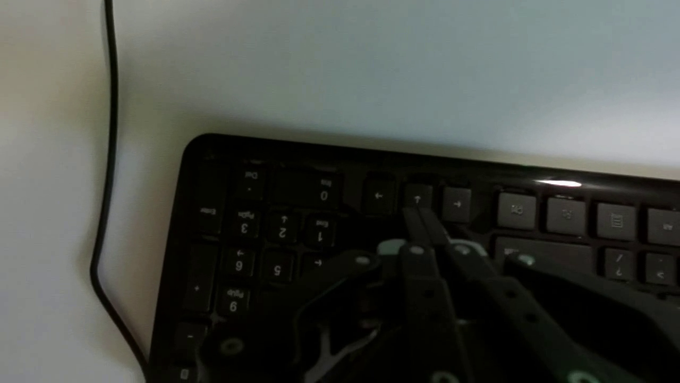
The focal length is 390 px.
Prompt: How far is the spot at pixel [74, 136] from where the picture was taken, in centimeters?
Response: Maybe 21.7 centimeters.

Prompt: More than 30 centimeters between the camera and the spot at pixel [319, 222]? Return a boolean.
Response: False

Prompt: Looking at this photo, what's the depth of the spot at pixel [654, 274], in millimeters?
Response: Its depth is about 185 millimeters.

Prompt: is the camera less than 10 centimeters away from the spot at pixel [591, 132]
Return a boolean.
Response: False

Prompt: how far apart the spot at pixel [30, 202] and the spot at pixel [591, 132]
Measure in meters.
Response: About 0.309 meters.

